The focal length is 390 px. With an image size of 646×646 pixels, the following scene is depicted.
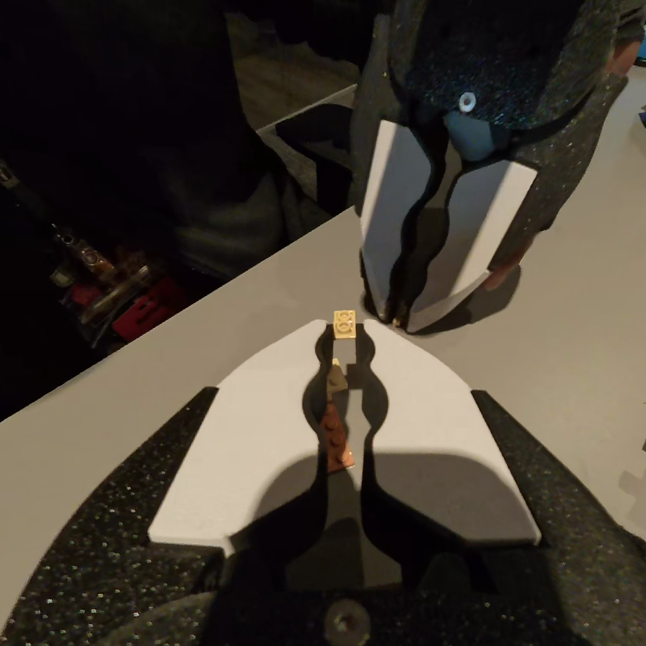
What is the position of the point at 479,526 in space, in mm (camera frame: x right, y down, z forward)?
(26, 34, 61)

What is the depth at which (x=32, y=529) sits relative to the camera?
0.536ft

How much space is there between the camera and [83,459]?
7.13 inches

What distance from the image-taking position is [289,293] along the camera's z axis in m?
0.234

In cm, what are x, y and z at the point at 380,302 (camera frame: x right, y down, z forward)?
(3.0, -1.0, 20.0)

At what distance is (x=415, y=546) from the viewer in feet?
0.214

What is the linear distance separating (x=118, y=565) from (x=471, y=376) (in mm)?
168

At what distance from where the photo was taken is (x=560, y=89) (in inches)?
5.02

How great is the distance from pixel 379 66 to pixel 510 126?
5.6 cm

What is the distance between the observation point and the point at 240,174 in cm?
34.8

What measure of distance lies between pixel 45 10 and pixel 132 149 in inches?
2.74

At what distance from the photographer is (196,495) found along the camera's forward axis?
6.9 cm

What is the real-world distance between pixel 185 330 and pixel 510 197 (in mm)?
172

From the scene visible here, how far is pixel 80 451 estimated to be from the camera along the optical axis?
18.4 centimetres

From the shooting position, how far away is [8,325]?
0.772ft

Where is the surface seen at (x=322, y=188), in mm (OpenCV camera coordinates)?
(3, -179, 550)
